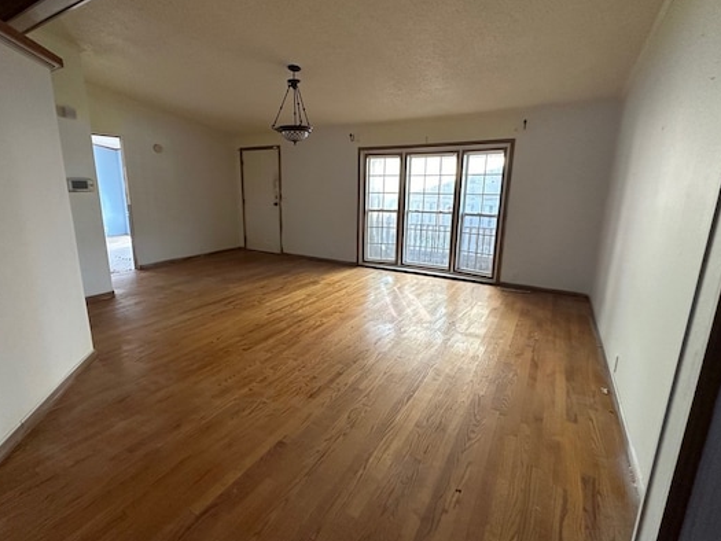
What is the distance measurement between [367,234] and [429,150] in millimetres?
1661

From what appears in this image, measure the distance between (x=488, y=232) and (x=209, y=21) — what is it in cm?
414

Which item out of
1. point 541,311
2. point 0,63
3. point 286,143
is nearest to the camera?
point 0,63

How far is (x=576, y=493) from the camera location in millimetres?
1559

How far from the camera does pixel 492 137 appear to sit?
15.2ft

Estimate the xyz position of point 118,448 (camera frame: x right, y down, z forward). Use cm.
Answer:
(-123, 90, 161)

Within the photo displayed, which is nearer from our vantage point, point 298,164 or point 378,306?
point 378,306

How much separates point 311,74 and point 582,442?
370 cm

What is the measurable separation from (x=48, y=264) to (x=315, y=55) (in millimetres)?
2657

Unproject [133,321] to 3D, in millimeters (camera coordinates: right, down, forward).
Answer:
(-2256, 510, 3144)

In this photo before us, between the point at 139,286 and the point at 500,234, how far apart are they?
196 inches

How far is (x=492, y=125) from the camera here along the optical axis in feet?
15.1

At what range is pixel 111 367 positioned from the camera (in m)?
2.32

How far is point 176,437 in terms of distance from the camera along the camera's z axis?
1.71m

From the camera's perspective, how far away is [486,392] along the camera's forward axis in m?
2.29

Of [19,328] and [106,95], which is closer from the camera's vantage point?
[19,328]

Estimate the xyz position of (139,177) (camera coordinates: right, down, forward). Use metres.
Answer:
(-3.44, -1.44, 4.88)

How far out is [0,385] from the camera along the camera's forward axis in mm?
1505

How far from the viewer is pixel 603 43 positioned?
2.68 m

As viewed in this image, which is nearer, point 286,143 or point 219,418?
point 219,418

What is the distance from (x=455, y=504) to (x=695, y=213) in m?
1.44

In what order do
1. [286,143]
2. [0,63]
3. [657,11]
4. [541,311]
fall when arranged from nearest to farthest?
[0,63], [657,11], [541,311], [286,143]

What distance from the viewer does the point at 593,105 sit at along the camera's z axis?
4018 mm
